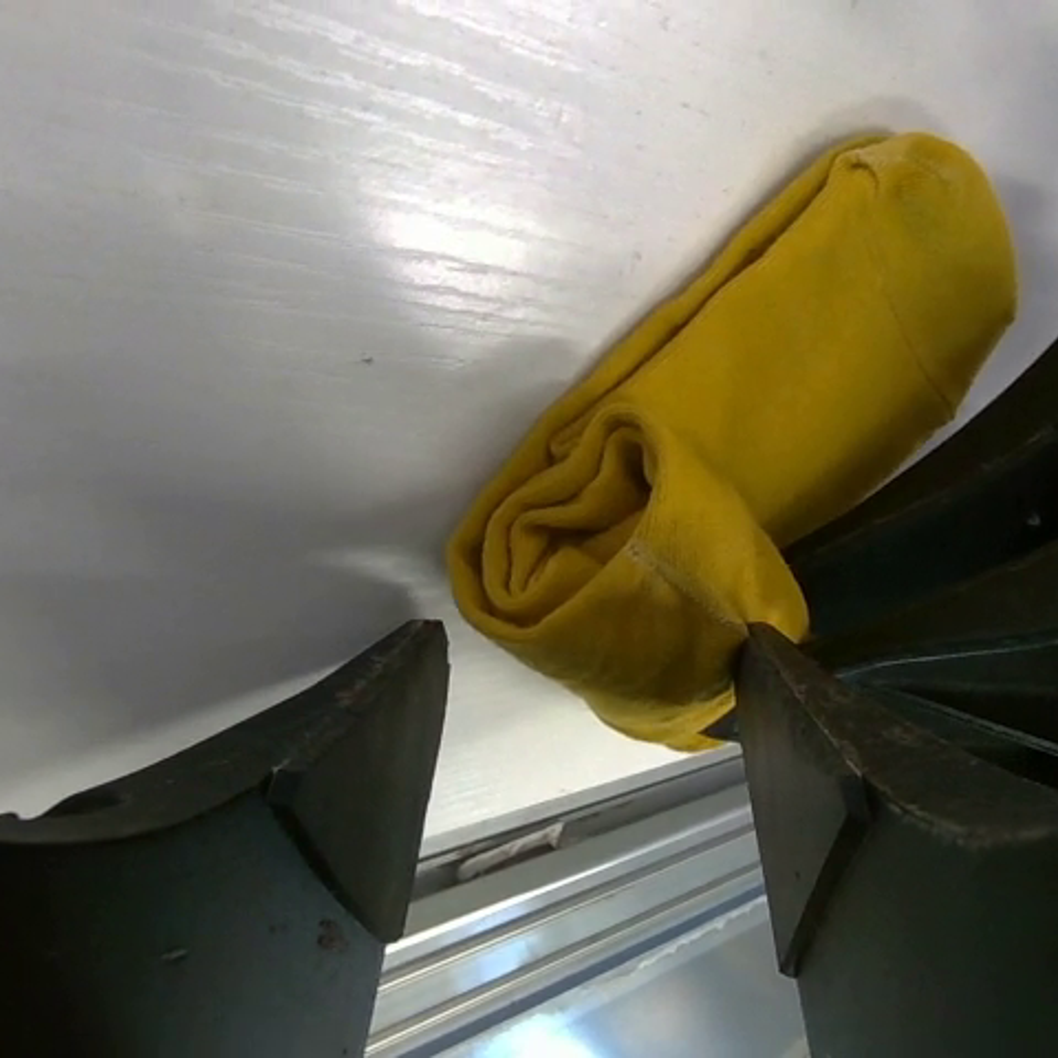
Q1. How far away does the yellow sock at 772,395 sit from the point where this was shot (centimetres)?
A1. 15.2

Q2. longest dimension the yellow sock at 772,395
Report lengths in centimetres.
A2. 11.4

